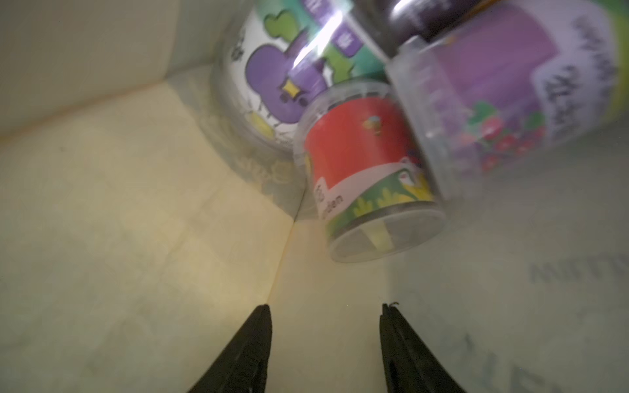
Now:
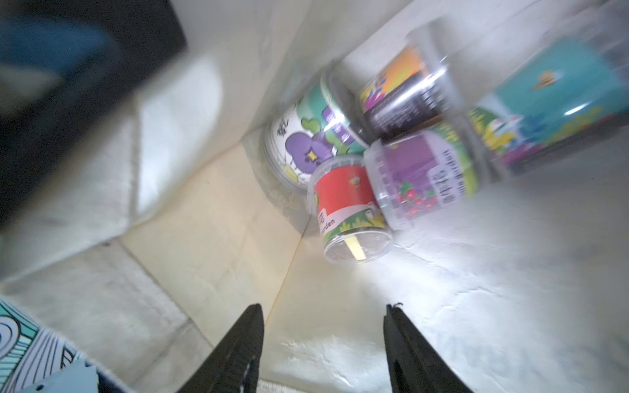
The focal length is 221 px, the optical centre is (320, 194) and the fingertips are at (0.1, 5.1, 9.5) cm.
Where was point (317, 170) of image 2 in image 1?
[306, 114]
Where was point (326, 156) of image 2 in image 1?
[316, 85]
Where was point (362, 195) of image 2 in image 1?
[387, 147]
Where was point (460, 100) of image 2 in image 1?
out of view
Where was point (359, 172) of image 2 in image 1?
[378, 108]
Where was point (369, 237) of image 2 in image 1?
[406, 221]
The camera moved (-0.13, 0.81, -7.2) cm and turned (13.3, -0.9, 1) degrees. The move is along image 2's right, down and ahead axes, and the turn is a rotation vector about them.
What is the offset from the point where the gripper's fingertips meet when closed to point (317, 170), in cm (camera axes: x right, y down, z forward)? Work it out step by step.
Same point in image 1: (306, 114)
Lens distortion: small
Corrected for the turn = (306, 114) rotated by (-13.3, 0.9, -1) degrees = (309, 169)
Disparity in x = 309 - 317 = -8 px, too small to triangulate
Depth ~ 18.9 cm
Right of the camera ~ -0.2 cm
Down from the camera ~ -1.9 cm
Offset = (right, down, depth) - fingertips = (-0.2, -1.9, 18.9) - (0.1, 5.1, 9.5) = (-0.3, -7.0, 9.4) cm
If I closed now, would that point be between the fingertips? no
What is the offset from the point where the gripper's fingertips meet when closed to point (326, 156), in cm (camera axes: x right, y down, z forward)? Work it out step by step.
Same point in image 1: (316, 85)
Lens distortion: small, but non-square pixels can throw off triangulation
Depth ~ 18.4 cm
Right of the camera ~ 0.6 cm
Down from the camera ~ -3.0 cm
Offset = (right, down, depth) - fingertips = (0.6, -3.0, 18.4) - (0.1, 5.1, 9.5) = (0.5, -8.1, 8.9) cm
If I closed now, would that point be between the fingertips? no
